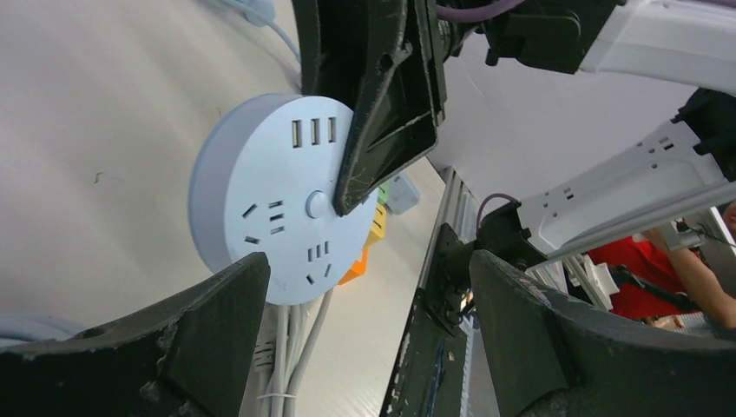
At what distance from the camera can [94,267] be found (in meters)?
0.23

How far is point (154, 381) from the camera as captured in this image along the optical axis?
0.07 m

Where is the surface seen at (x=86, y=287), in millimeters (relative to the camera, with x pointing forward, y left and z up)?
(221, 172, -46)

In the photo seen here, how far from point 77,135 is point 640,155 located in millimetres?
508

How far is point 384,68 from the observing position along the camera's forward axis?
0.19 m

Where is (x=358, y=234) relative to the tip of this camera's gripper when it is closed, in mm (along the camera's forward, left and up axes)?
(76, 8, 4)

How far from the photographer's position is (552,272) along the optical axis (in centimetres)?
105.9

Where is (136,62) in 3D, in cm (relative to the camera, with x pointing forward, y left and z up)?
(31.5, 20.2, 12.5)

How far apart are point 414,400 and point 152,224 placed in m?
0.31

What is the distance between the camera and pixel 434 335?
0.48 m

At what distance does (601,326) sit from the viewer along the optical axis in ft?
0.24

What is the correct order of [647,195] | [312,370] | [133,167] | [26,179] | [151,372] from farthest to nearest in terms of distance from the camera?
[647,195] → [312,370] → [133,167] → [26,179] → [151,372]

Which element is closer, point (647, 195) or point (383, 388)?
point (383, 388)

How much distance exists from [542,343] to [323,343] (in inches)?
11.15

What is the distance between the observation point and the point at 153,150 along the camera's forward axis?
29.3cm

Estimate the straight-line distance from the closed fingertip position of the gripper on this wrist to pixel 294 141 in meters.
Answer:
0.07

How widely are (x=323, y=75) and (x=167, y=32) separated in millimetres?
236

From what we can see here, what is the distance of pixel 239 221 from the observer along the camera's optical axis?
0.517ft

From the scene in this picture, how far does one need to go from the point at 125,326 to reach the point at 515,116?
29.76 inches

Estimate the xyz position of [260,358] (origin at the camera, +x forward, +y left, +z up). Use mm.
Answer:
(265, 80, -105)

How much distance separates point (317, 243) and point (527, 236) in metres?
0.34

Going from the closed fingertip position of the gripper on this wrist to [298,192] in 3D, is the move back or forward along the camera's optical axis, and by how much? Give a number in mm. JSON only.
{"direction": "forward", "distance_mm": 31}

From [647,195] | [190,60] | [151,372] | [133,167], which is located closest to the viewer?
[151,372]

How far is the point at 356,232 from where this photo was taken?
8.77 inches

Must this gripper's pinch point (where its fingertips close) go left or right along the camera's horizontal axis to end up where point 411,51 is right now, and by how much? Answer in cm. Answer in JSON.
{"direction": "right", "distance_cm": 2.2}

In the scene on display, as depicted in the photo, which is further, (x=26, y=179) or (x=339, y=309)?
(x=339, y=309)

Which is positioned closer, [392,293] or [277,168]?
[277,168]
